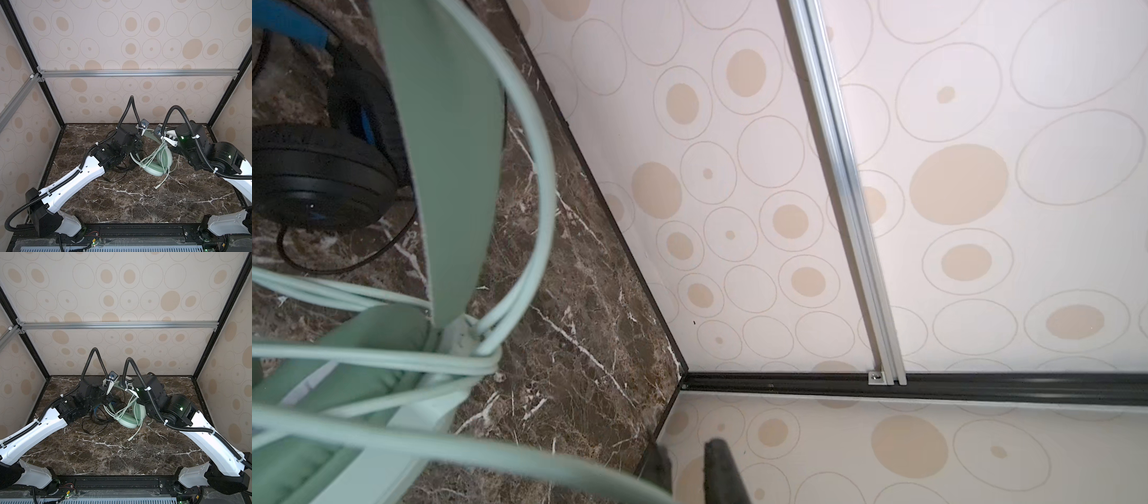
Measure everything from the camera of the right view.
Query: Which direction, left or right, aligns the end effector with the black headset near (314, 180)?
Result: The answer is left.
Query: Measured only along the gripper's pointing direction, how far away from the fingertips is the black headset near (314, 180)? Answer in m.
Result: About 0.212 m.
